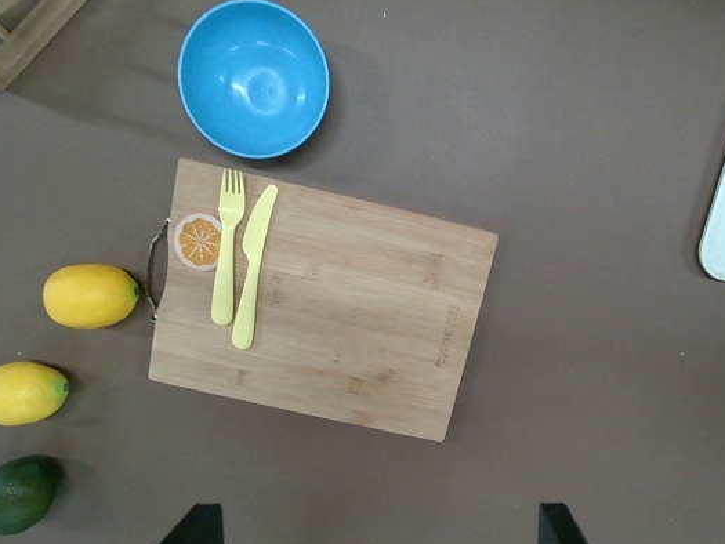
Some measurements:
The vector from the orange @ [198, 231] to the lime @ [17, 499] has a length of 33.6 cm.
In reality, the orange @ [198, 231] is 4.7 cm wide.
